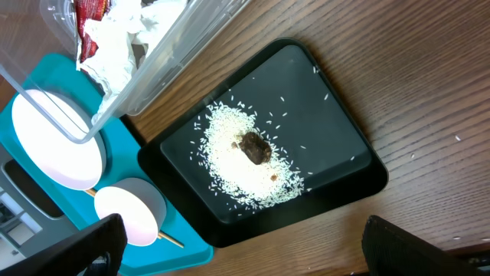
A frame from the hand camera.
(1) What is the projected distance from the fingertips to the black tray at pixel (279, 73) along the approach direction? Tell me briefly.
Solution: 20.5 centimetres forward.
(2) What about the smaller white dish at pixel (130, 198), within 45 centimetres of the jaw tips?
Solution: Yes.
(3) Report the horizontal and vertical correction that brings the gripper in line with the black tray. Tell me briefly.
Solution: Adjust 3.9 centimetres right and 2.1 centimetres up.
